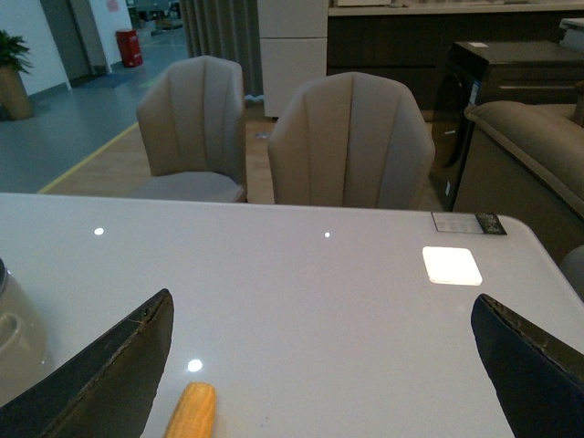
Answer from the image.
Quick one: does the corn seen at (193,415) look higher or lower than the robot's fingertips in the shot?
lower
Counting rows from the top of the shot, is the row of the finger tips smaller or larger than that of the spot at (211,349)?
smaller
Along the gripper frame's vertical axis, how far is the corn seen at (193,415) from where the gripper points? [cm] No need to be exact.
down by 29 cm
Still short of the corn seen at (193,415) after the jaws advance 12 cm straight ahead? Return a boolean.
true
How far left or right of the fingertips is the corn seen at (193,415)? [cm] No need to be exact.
left by 11 cm
